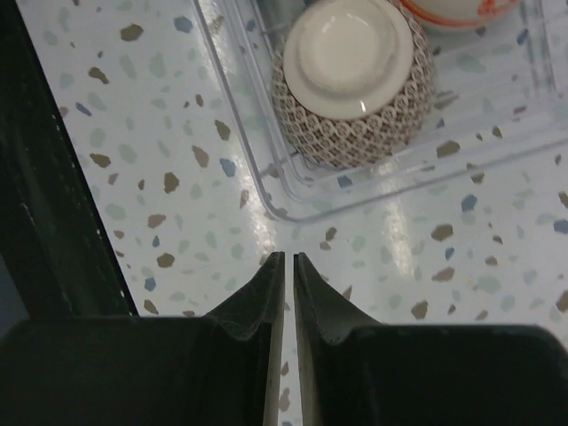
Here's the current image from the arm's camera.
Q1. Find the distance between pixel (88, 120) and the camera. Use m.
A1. 0.312 m

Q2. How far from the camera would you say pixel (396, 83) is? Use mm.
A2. 192 mm

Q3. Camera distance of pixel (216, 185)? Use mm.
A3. 315 mm

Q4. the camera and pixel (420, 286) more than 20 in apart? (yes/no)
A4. No

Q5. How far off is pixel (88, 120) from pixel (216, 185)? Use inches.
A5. 5.1 in

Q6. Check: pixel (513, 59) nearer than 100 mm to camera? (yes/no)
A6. No

